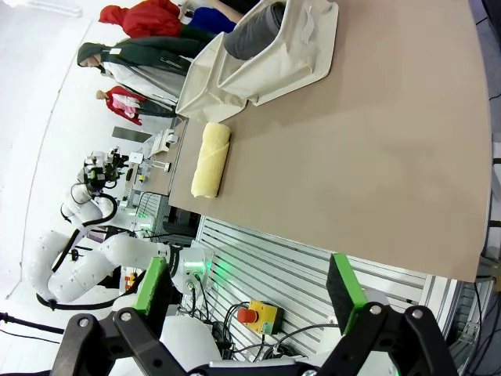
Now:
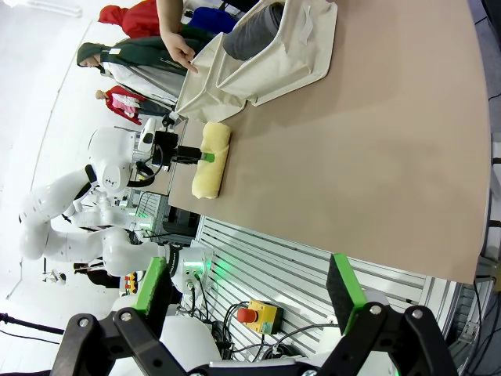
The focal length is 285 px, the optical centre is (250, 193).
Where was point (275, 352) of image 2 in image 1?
[275, 352]
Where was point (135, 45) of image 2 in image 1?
[135, 45]
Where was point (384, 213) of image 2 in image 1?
[385, 212]
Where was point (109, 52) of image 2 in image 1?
[110, 52]
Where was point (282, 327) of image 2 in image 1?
[282, 327]
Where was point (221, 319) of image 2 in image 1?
[222, 320]
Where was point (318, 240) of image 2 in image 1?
[319, 239]
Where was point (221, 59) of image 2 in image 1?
[222, 59]
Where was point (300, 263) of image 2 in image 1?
[300, 263]
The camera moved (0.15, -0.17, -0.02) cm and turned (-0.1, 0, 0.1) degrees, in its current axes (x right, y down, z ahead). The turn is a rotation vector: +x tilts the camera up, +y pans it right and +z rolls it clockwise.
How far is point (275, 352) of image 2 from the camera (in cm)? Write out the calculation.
Match in image 1: (275, 352)
Lens distortion: too large to triangulate
Depth by eye ≈ 62.0 cm
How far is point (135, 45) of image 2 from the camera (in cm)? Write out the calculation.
Match in image 1: (135, 45)
Lens distortion: too large to triangulate
Depth by eye ≈ 175.0 cm
